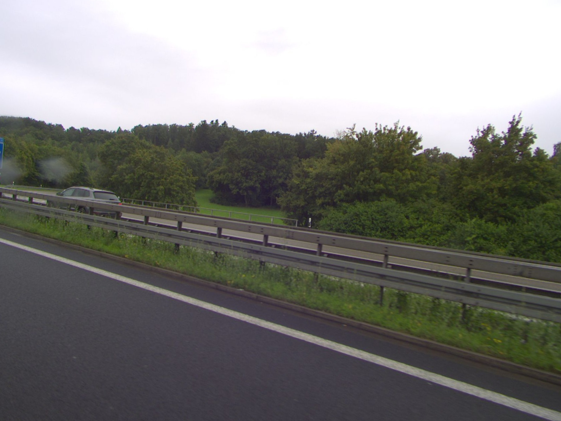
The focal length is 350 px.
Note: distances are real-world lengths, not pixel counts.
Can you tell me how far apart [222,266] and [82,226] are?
5.39m

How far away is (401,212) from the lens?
2347 centimetres

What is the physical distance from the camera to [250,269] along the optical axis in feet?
25.0

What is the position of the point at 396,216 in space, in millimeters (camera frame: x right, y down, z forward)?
(7581, 425, 23244)

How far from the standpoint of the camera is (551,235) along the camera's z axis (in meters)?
18.8

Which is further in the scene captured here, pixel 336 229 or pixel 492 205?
pixel 336 229

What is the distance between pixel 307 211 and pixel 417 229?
11.1 meters

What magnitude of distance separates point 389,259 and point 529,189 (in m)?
18.6

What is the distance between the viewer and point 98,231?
463 inches

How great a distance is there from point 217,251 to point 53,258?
3.75 meters

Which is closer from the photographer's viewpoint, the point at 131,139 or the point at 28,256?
the point at 28,256

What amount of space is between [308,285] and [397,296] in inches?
68.0

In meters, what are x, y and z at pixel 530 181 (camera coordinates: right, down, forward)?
(14.26, -1.56, 20.59)

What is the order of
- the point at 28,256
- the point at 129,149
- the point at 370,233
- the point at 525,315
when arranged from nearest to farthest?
1. the point at 525,315
2. the point at 28,256
3. the point at 370,233
4. the point at 129,149

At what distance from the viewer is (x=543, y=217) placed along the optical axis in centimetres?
1999

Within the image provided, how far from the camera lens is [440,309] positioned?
20.1 feet

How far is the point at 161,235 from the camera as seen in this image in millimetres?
8865

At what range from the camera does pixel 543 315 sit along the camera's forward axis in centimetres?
482

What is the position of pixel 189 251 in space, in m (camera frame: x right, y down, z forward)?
(-2.55, 1.09, 9.53)

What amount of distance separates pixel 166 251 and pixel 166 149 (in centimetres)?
3331

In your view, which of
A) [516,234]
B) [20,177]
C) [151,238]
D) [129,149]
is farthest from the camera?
[20,177]

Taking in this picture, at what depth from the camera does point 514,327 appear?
17.7 feet

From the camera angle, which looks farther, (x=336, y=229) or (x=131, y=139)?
(x=131, y=139)
